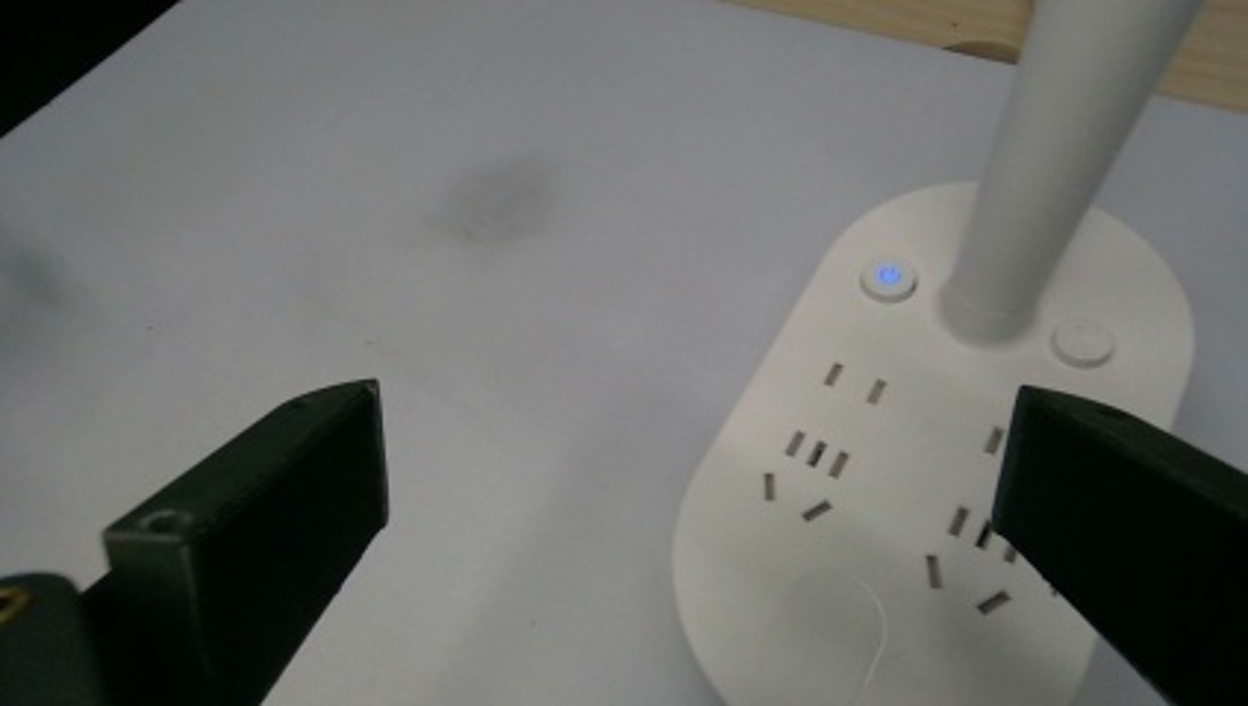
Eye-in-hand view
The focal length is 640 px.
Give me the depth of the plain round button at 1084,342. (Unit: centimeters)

Around 16.4 cm.

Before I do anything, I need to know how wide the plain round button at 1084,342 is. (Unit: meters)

Close to 0.013 m.

